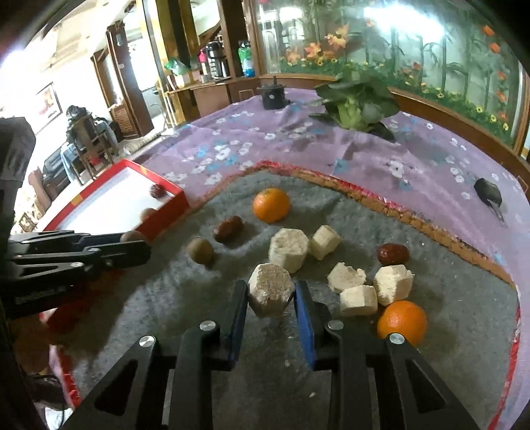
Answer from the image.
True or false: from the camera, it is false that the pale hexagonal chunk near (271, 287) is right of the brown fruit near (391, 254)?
True.
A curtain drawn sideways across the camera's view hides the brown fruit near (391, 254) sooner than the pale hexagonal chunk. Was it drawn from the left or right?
Right.
